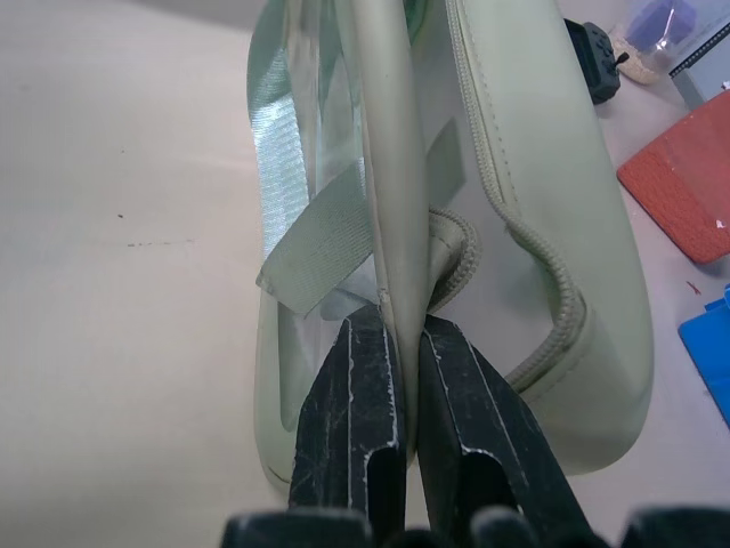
**Question:** Which of the spot at (215, 441) and the spot at (541, 396) is the camera farther from?
**Answer:** the spot at (215, 441)

**Question:** Which is nearer to us in this shot, the spot at (105, 383) or the spot at (441, 250)?
**Answer:** the spot at (441, 250)

**Question:** Quick one: the spot at (552, 384) nearer the lens than the spot at (441, 512)?
**Answer:** nope

**Question:** Depth estimate for the spot at (403, 193), please.
**Answer:** about 8.3 centimeters

**Question:** Distance, the spot at (441, 512) to the spot at (105, 383)?
**Answer:** about 17.5 centimeters

**Question:** In three-dimensional space, how far apart are the spot at (215, 441) and the spot at (541, 396)?
**Answer:** about 15.6 centimeters

